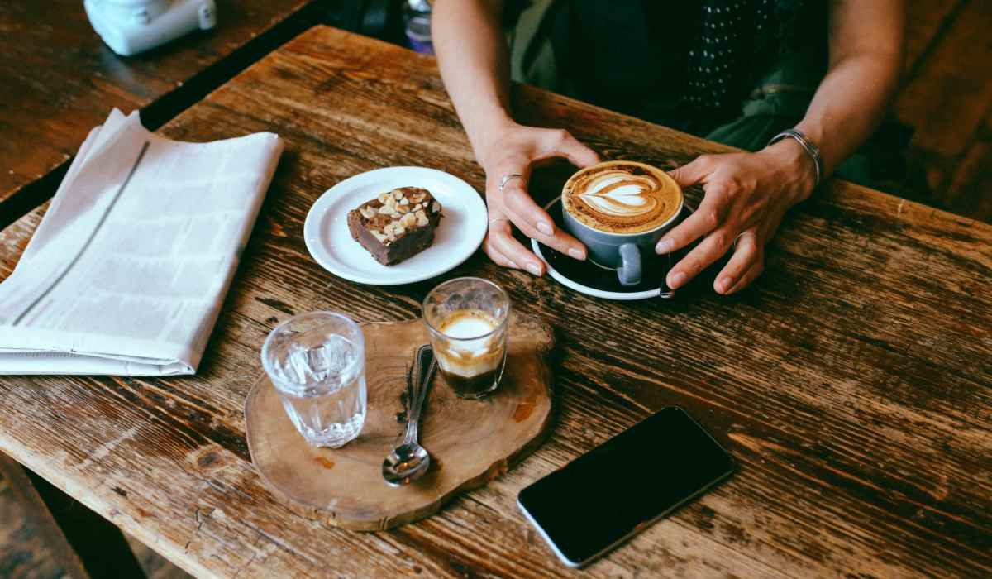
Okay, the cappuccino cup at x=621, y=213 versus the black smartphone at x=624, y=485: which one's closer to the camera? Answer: the black smartphone
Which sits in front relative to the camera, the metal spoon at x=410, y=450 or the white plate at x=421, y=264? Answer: the metal spoon
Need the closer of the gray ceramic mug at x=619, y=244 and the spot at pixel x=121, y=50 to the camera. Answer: the gray ceramic mug at x=619, y=244
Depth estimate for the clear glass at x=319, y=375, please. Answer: 66.1 centimetres
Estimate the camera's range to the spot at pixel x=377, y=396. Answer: 65.5 centimetres
